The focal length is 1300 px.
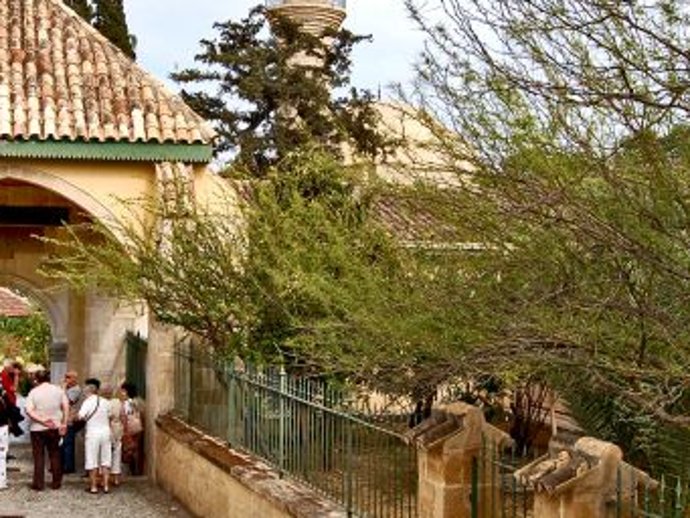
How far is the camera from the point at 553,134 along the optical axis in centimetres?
645

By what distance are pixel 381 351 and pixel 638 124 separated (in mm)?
4707

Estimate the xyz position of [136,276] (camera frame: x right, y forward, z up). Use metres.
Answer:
(-2.42, 14.99, -0.20)

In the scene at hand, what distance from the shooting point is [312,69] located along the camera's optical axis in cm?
2583

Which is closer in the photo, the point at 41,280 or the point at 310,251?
the point at 310,251

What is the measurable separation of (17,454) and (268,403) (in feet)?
30.1

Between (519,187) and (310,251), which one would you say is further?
(310,251)

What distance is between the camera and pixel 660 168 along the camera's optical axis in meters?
5.58

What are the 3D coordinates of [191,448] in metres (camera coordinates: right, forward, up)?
(-1.62, 13.72, -1.99)

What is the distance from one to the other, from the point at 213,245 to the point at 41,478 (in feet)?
11.2

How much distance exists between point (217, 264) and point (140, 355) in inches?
119

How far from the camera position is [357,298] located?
1100cm

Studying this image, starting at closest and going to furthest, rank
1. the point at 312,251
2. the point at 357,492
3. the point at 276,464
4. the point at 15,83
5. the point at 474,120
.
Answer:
the point at 474,120, the point at 357,492, the point at 276,464, the point at 312,251, the point at 15,83

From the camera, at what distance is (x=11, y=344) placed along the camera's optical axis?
122 ft

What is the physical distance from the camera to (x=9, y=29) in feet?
61.9

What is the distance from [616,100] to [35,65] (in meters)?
13.9

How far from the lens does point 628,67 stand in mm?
5238

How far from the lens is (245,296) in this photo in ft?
47.7

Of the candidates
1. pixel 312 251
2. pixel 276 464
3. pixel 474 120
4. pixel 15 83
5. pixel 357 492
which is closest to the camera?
pixel 474 120

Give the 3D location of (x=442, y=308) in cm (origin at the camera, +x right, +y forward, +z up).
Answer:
(61, 830, -31)

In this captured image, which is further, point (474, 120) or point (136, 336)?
point (136, 336)

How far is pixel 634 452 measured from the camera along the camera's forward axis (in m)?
9.48

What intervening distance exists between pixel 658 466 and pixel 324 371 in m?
3.44
